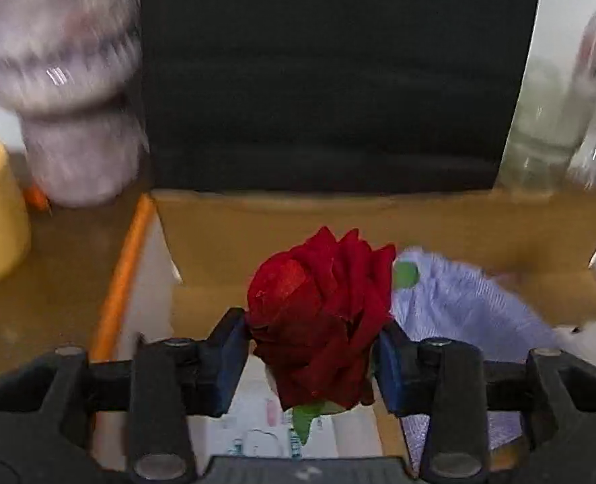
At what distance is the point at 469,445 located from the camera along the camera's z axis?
0.217 ft

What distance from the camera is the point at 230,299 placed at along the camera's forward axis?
0.323 metres

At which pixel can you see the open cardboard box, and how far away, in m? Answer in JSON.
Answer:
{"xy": [380, 227], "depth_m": 0.306}

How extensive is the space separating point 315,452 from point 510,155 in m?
0.323

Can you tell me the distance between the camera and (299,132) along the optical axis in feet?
1.116

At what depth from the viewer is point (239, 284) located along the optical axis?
33.2cm

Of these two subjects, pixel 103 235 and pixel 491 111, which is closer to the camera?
pixel 491 111

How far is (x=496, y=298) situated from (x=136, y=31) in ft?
1.036

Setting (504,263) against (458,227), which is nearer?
(458,227)

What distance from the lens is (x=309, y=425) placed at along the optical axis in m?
0.202

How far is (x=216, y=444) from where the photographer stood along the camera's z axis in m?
0.203

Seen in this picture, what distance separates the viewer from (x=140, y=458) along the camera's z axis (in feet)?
0.209

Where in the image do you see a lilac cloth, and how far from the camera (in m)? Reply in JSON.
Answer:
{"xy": [461, 304], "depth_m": 0.279}

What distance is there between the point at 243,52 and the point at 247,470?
285mm

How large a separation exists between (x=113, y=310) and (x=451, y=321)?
18.1 centimetres

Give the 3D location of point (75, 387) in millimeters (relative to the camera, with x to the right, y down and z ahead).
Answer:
(-40, 27, 83)

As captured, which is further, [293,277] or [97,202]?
[97,202]

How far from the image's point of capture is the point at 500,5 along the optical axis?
0.266 m

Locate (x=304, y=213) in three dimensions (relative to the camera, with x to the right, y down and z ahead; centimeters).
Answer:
(0.4, -1.7, 29.8)
